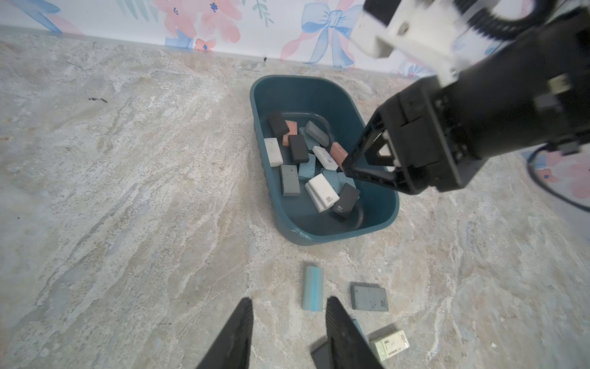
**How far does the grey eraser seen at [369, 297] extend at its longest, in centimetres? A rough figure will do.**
I'd put the grey eraser seen at [369, 297] at 5 cm.

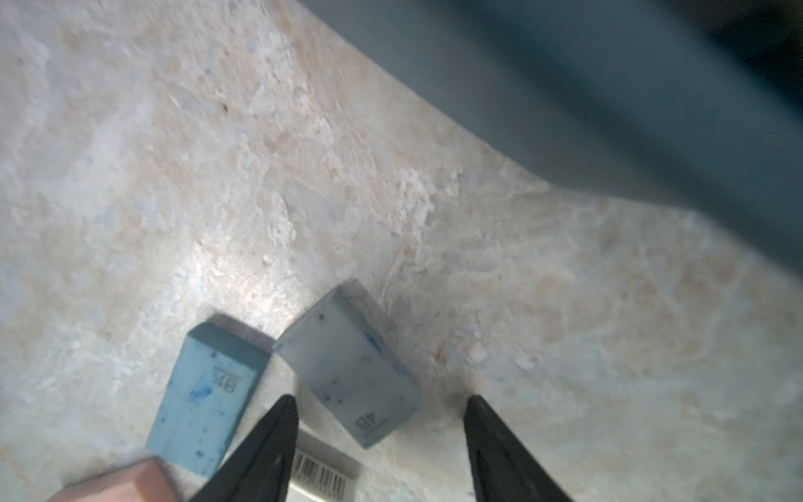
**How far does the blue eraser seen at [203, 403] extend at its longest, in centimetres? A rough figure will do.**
I'd put the blue eraser seen at [203, 403] at 5 cm.

